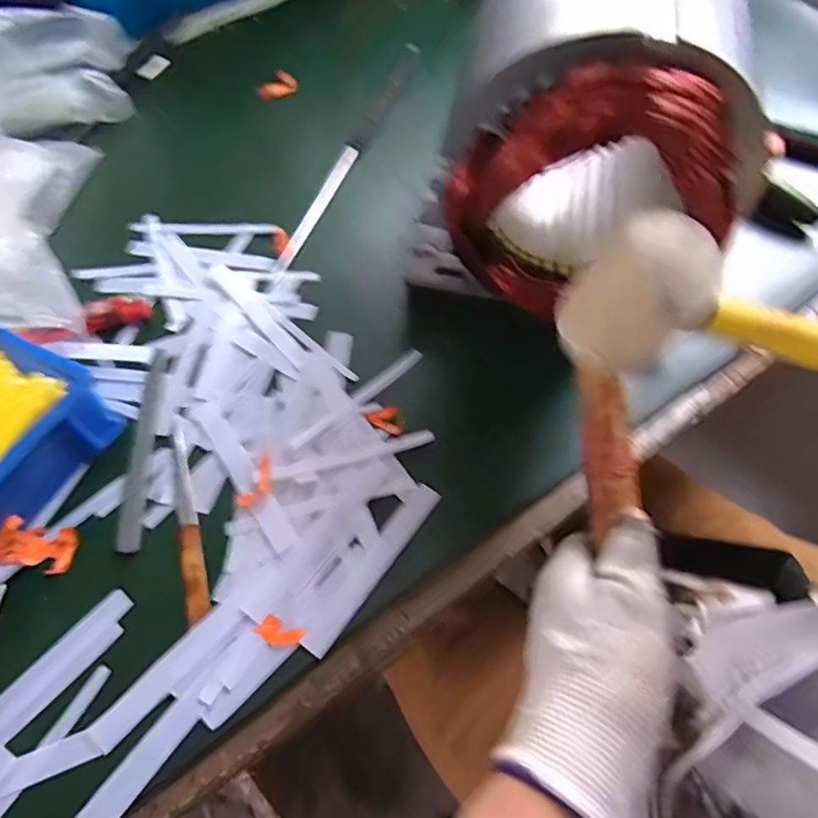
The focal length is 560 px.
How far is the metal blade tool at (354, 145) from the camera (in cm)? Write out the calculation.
Edges: (419, 49), (274, 274)
True size parallel to the image plane ~ 22.7 cm
Size in pixels = sqrt((419 - 274)**2 + (274 - 49)**2) = 268 px
Distance = focal length * true size / size in pixels = 560 * 22.7 / 268 = 47.4 cm
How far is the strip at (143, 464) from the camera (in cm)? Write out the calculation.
Edges: (157, 349), (126, 554)
True size parallel to the image plane ~ 12.7 cm
Size in pixels = sqrt((157 - 126)**2 + (554 - 349)**2) = 207 px
Distance = focal length * true size / size in pixels = 560 * 12.7 / 207 = 34.4 cm
